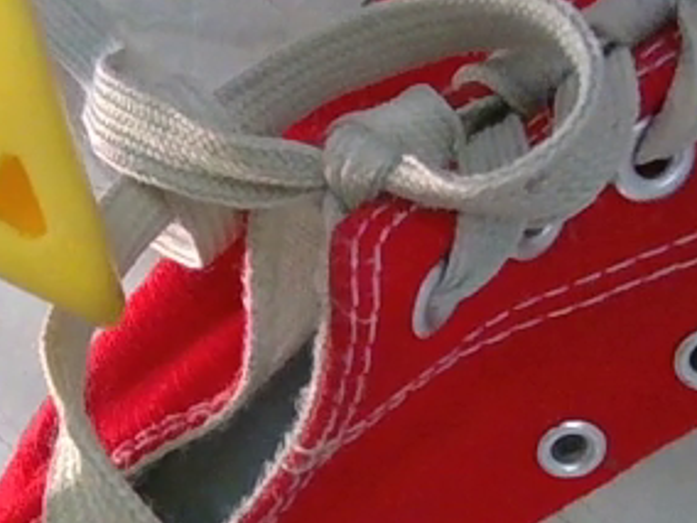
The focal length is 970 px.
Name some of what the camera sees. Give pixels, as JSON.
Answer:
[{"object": "white lace", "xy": [87, 516]}]

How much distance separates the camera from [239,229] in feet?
0.401

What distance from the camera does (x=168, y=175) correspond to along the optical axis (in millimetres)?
107

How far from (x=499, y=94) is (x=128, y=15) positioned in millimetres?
113

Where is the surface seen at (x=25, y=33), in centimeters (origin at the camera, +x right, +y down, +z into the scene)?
(-2.3, -1.7, 6.7)

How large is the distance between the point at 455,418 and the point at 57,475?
0.173 ft

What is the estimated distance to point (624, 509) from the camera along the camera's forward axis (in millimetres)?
158

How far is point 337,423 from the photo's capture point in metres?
0.103

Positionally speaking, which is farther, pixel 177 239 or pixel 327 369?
pixel 177 239

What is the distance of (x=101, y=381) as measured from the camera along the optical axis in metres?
0.147

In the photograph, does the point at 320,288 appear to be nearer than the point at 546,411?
Yes

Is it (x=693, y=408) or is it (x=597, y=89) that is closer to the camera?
(x=597, y=89)

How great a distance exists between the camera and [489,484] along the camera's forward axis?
12.3cm

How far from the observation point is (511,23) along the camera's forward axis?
0.105 m

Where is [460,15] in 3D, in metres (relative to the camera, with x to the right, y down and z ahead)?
(0.011, -0.026, 0.106)

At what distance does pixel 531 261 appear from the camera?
11.4cm

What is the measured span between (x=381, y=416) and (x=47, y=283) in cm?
4.8
